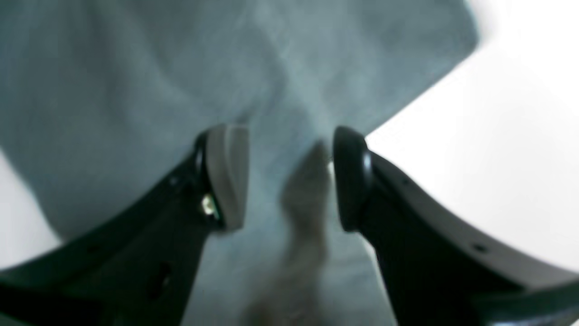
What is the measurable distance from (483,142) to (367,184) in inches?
5.45

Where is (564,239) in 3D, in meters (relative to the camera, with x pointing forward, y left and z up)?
(0.195, -0.221, -0.061)

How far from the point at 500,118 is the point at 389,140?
0.283 feet

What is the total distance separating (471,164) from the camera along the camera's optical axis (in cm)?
16.8

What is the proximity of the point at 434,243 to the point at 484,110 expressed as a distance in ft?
0.507

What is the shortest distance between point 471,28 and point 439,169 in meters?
0.091

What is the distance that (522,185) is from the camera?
0.179 meters

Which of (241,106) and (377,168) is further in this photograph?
(241,106)

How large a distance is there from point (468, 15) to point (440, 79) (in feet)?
0.143

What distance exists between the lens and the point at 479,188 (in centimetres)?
17.2

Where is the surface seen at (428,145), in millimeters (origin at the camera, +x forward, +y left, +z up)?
(160, -89, 12)

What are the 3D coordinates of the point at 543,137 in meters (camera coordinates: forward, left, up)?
(0.178, -0.185, 0.019)

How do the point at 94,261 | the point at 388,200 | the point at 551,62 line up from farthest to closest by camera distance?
the point at 551,62, the point at 388,200, the point at 94,261

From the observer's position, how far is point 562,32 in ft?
0.565

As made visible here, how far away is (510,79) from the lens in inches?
6.59

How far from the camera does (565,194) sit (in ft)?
0.620

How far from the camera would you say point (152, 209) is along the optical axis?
0.067 metres

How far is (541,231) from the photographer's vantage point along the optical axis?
18.9 cm

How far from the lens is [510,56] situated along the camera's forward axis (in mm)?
165

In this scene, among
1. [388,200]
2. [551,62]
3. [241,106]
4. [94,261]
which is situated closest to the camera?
[94,261]

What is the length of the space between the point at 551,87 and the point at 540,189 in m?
0.075

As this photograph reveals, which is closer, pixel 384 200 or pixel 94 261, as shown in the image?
pixel 94 261
